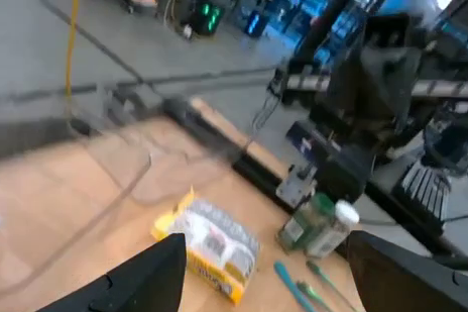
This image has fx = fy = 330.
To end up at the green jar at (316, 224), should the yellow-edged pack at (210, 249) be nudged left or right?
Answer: right
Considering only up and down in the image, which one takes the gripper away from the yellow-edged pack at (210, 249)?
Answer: up
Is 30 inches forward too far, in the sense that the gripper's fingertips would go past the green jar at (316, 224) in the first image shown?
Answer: Yep
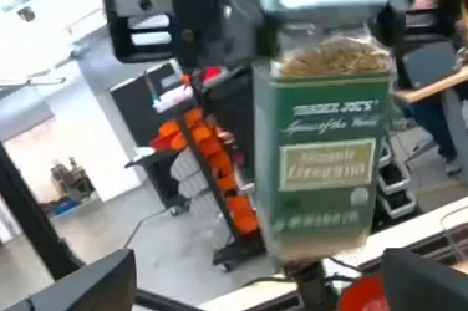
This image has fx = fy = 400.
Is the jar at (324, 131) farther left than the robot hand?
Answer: Nope
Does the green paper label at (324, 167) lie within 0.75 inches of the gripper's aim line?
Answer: Nope
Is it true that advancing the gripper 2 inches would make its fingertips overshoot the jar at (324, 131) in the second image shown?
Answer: Yep
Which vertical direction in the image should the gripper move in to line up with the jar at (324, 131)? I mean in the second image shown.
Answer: up
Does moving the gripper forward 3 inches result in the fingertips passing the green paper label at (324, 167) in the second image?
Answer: Yep
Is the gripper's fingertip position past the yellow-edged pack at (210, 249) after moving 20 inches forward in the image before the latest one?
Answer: Yep
